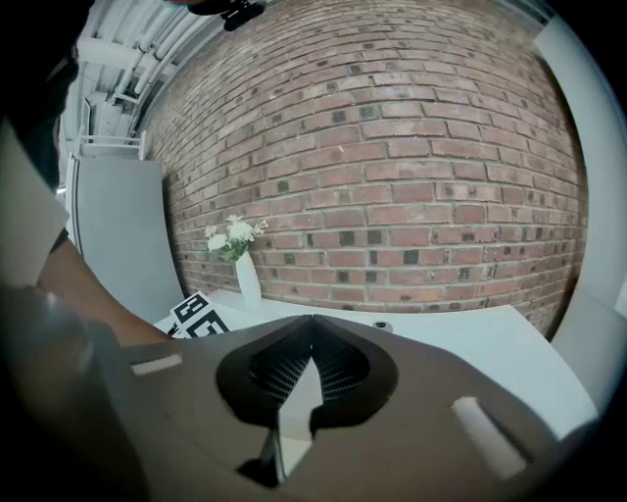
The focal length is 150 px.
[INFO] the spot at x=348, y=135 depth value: 34.9cm.
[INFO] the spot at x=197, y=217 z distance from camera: 61.9cm.
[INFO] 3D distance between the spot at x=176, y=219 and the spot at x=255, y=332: 103.6cm.
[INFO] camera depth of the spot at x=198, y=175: 56.3cm.
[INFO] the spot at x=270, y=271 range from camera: 53.3cm.
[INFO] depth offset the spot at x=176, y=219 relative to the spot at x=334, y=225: 27.9cm.
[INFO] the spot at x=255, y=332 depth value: 7.0cm.
